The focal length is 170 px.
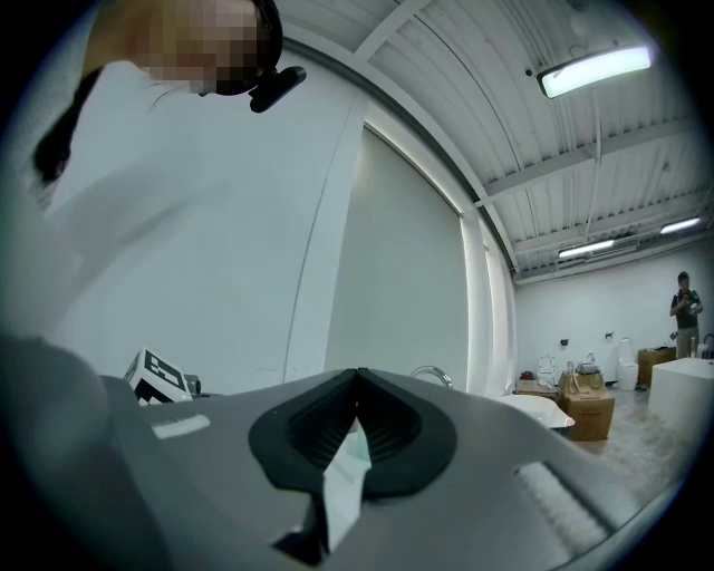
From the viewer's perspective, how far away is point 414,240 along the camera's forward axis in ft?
3.44

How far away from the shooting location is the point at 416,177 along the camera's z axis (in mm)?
1286

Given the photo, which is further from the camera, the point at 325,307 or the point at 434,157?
the point at 434,157

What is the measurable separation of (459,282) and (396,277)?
2.943 feet

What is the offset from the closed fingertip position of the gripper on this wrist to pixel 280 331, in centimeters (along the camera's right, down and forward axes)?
(-15.9, 5.3, 22.9)

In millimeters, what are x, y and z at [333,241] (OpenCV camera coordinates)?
(-69, -113, 454)

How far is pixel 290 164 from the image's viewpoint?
1.361 feet

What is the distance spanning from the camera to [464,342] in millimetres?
1316

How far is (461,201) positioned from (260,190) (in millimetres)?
1995

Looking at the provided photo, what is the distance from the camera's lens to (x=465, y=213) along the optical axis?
5.827 feet

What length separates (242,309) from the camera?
11.81 inches

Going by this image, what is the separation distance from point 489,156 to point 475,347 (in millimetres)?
1969

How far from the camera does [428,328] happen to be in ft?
3.24

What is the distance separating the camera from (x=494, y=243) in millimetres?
2220

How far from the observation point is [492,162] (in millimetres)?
1313

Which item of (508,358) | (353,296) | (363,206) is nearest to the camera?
(353,296)

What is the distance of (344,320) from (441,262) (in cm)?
96.6

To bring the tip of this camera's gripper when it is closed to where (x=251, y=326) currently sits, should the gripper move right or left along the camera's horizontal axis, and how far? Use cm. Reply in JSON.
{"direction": "left", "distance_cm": 20.9}

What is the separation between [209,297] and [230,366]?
141mm

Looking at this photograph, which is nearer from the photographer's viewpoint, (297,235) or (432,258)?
(297,235)

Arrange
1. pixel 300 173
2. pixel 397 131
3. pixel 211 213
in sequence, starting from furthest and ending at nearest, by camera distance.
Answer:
1. pixel 397 131
2. pixel 300 173
3. pixel 211 213

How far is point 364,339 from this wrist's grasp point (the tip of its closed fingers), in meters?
0.61

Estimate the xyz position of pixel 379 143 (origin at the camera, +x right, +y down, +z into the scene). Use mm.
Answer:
(165, -1048, 1053)

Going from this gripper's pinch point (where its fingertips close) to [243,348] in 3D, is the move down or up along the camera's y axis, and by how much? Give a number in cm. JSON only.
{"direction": "down", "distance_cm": 7.9}

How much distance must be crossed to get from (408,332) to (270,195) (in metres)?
0.85

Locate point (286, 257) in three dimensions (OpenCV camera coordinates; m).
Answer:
(-0.167, -0.059, 0.373)
